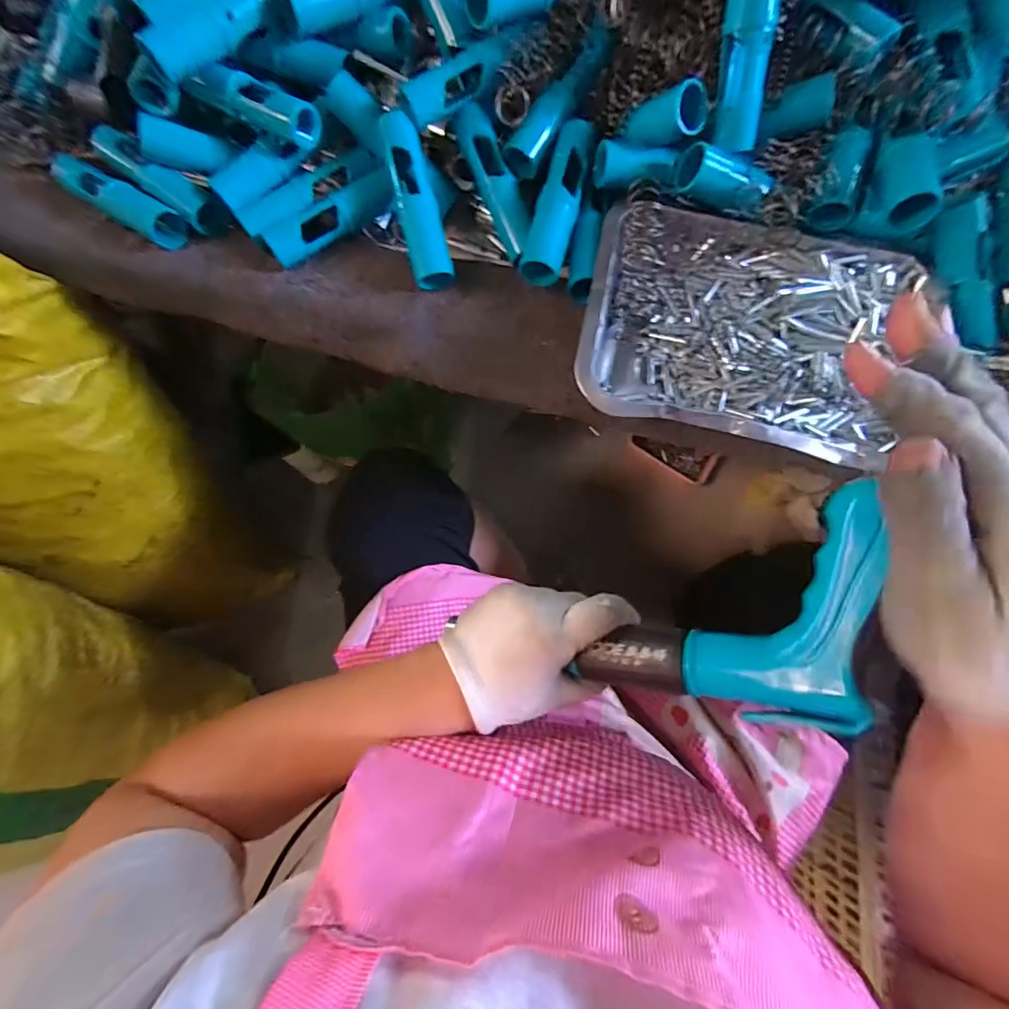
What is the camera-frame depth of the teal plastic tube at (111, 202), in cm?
38.2
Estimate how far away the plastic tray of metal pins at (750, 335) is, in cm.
33.3
